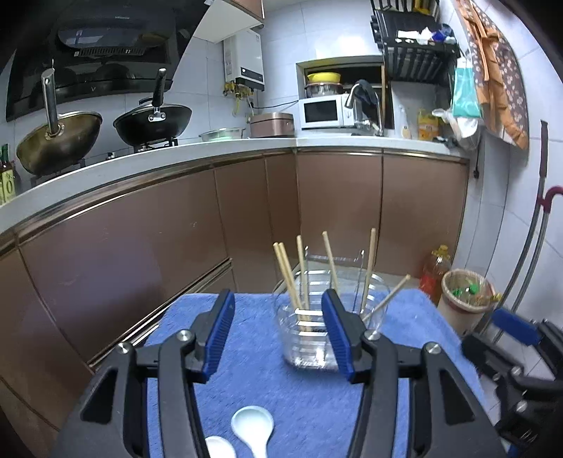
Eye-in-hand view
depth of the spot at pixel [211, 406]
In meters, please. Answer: 0.224 meters
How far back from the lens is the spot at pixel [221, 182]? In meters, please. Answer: 0.637 meters
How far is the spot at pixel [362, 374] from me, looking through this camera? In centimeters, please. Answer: 6.3 centimeters
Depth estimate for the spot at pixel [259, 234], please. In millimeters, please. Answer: 868 millimeters
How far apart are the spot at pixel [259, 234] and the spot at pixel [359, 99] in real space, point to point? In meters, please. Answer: 1.114 meters
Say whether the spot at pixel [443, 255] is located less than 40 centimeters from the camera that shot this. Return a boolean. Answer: false
